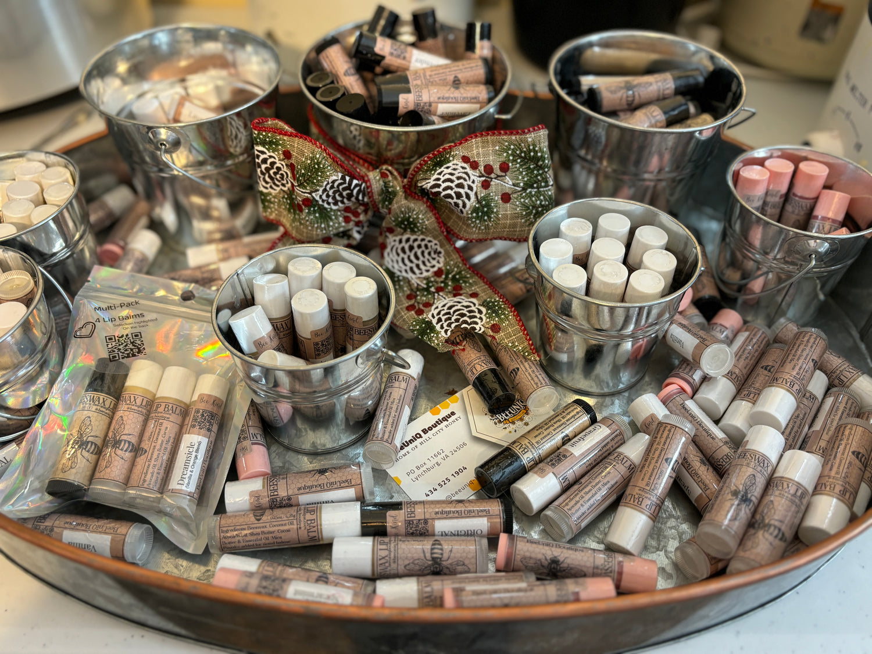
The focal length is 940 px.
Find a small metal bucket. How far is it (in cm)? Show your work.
Position in the image: (189, 150)
Opposite edges: (158, 28), (222, 239)
Size in the image = sqrt((222 - 158)^2 + (239 - 28)^2) = 220 px
True size: about 12.3 cm
Distance = focal length * true size / size in the image = 940 * 12.3 / 220 = 52.6 cm
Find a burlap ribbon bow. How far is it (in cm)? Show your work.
Position in the image: (417, 218)
Opposite edges: (257, 165), (524, 239)
Size in the image = sqrt((524 - 257)^2 + (239 - 165)^2) = 277 px
True size: about 13.6 cm
Distance = focal length * true size / size in the image = 940 * 13.6 / 277 = 46.2 cm
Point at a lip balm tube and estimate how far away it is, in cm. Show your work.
Position in the image: (530, 593)
Opposite edges: (443, 600), (614, 588)
Size in the image = sqrt((614 - 443)^2 + (600 - 588)^2) = 171 px
True size: about 6.7 cm
Distance = focal length * true size / size in the image = 940 * 6.7 / 171 = 36.8 cm
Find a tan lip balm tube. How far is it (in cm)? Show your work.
Position in the image: (649, 486)
Opposite edges: (619, 551), (680, 417)
Size in the image = sqrt((680 - 619)^2 + (551 - 417)^2) = 147 px
True size: about 6.3 cm
Distance = focal length * true size / size in the image = 940 * 6.3 / 147 = 40.3 cm
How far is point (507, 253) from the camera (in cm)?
51.0
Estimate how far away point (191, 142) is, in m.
0.480
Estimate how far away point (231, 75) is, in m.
0.551
